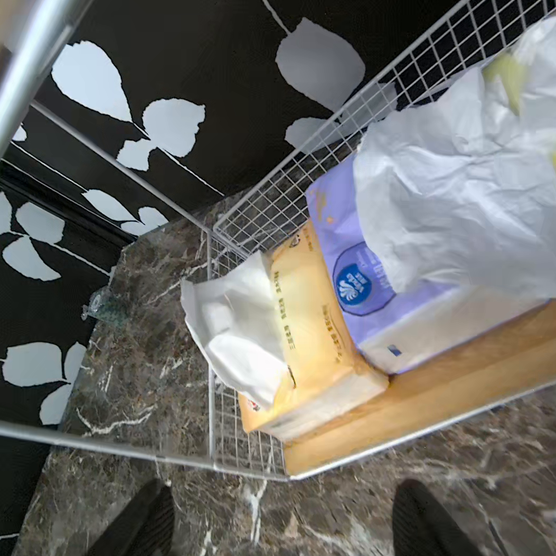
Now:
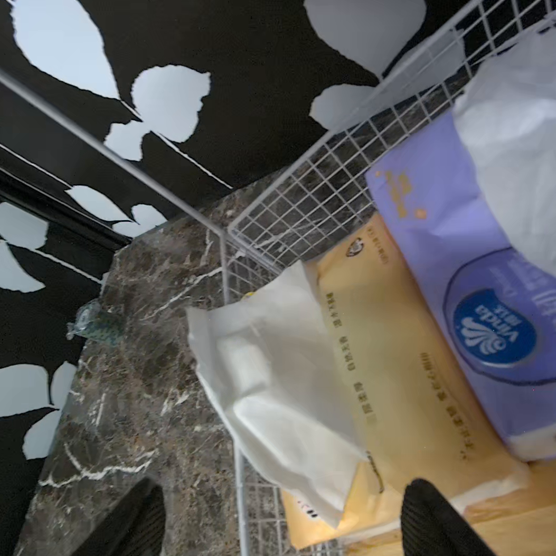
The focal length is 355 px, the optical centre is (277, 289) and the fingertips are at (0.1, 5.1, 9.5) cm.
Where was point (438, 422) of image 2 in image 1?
[326, 343]
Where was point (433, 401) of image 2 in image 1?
[325, 331]
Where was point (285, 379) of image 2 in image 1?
[242, 323]
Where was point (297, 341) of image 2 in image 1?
[253, 303]
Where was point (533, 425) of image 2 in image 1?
[366, 337]
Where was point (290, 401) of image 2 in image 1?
[243, 335]
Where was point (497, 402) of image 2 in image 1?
[353, 326]
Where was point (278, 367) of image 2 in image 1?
[238, 317]
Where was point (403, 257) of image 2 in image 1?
[320, 247]
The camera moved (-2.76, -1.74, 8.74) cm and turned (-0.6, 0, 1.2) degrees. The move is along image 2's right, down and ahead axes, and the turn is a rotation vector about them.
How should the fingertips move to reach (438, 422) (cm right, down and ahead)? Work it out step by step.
Same point in image 1: (326, 343)
Lens distortion: small
Without the rotation = (326, 343) rotated by (0.6, 0, -1.2) degrees = (327, 338)
Shift in x = 327 - 438 = -111 px
Pixels from centre = 327 - 277 = 50 px
Depth = (focal length * move right - pixels from centre * move ahead) / shift = (355 * (-2.76) - 50 * 8.74) / (-111) = (-979.8 - 437) / (-111) = -1416.8 / (-111) = 12.8 cm
Right of the camera: about 5.8 cm
Down from the camera: about 4.5 cm
From the fingertips = (right, down, depth) - fingertips = (5.8, 4.5, 12.8) - (0.1, 5.1, 9.5) = (5.7, -0.6, 3.3) cm
If I closed now, would that point be between the fingertips? no
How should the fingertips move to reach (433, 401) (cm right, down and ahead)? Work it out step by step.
Same point in image 1: (325, 331)
Lens distortion: small
Without the rotation = (325, 331) rotated by (0.6, 0, -1.2) degrees = (326, 326)
Shift in x = 326 - 433 = -107 px
Pixels from centre = 326 - 277 = 49 px
Depth = (focal length * move right - pixels from centre * move ahead) / shift = (355 * (-2.76) - 49 * 8.74) / (-107) = (-979.8 - 428.26) / (-107) = -1408.06 / (-107) = 13.2 cm
Right of the camera: about 5.8 cm
Down from the camera: about 3.9 cm
From the fingertips = (right, down, depth) - fingertips = (5.8, 3.9, 13.2) - (0.1, 5.1, 9.5) = (5.7, -1.2, 3.7) cm
If I closed now, would that point be between the fingertips? no
